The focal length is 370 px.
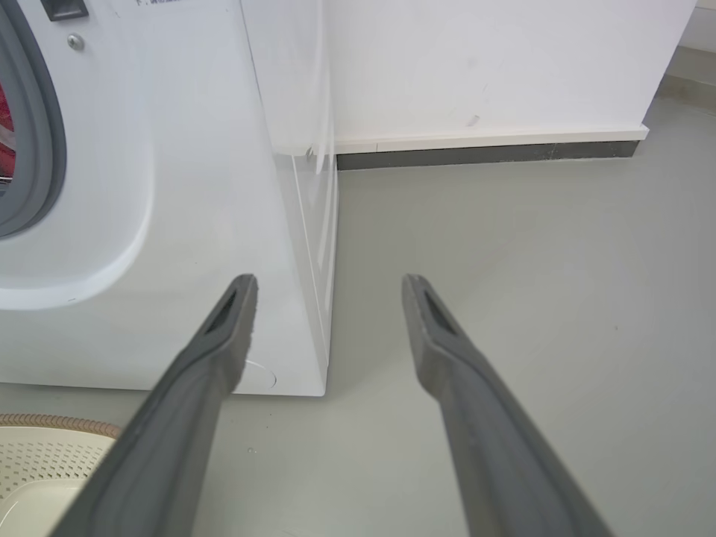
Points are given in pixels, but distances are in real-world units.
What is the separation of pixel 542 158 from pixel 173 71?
0.886 m

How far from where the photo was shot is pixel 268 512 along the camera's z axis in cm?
42.5

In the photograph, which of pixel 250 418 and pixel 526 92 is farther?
pixel 526 92

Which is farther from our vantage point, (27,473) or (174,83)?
(27,473)

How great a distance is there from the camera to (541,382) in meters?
0.526

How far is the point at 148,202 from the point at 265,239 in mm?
87

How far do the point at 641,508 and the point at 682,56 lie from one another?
1.279 m

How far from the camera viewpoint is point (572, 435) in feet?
1.563

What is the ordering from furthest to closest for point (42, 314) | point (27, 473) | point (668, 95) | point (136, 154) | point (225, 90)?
point (668, 95) → point (27, 473) → point (42, 314) → point (136, 154) → point (225, 90)

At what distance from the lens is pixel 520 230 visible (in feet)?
2.416

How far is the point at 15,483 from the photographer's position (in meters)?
0.413

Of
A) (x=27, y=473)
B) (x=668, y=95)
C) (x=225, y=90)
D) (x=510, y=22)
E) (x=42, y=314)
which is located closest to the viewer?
(x=225, y=90)

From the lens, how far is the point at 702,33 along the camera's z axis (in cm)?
107.0

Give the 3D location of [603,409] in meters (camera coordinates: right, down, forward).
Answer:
(0.317, 0.182, 0.498)

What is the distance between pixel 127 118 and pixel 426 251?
0.568 meters

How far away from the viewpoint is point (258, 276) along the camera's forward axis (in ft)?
1.005

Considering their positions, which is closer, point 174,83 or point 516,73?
point 174,83

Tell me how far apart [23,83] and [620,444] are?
676 millimetres

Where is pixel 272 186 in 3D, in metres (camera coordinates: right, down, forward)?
(-0.057, -0.055, 0.239)

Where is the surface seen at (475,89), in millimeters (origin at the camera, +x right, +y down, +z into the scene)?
(240, -370, 769)

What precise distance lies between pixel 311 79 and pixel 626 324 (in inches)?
22.59

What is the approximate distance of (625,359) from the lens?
54.6cm

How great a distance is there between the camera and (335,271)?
2.264 ft
